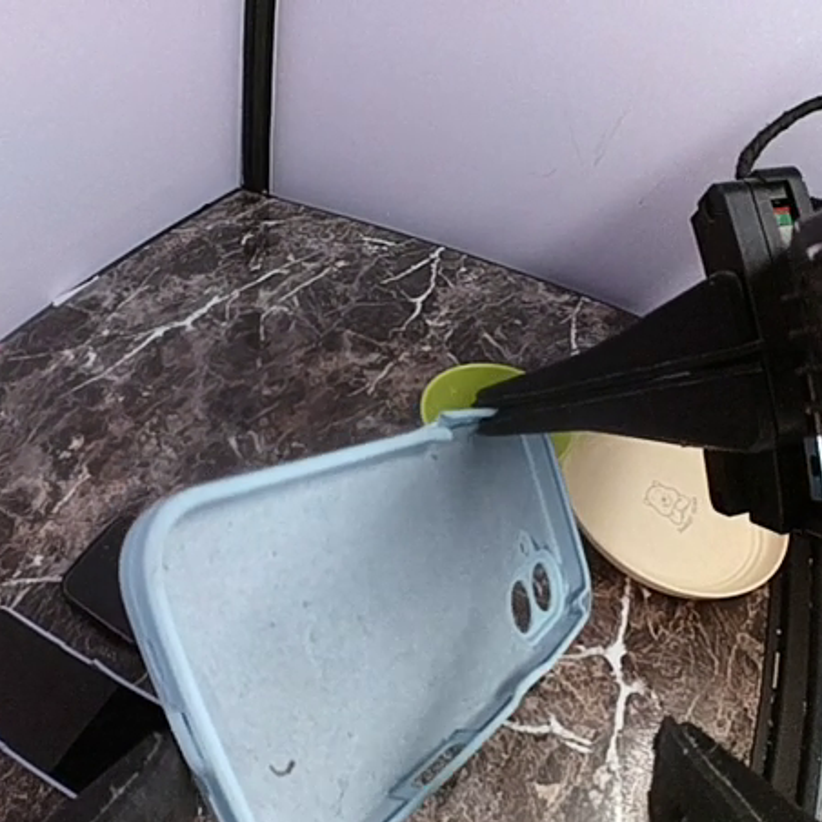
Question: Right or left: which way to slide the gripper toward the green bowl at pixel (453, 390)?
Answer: right

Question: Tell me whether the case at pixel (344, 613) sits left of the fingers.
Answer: yes

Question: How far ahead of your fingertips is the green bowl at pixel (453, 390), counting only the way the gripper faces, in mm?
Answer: 383 mm

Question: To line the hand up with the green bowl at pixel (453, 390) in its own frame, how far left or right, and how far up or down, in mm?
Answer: 29 mm to the right; 70 mm down

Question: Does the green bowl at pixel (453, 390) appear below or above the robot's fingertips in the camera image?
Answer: above

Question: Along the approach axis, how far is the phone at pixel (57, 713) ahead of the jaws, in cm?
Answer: 13.7 cm

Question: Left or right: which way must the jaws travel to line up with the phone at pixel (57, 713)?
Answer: left

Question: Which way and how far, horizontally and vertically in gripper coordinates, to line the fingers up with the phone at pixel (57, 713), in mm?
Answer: 200 mm to the left; 170 mm down

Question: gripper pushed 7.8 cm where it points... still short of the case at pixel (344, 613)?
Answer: no

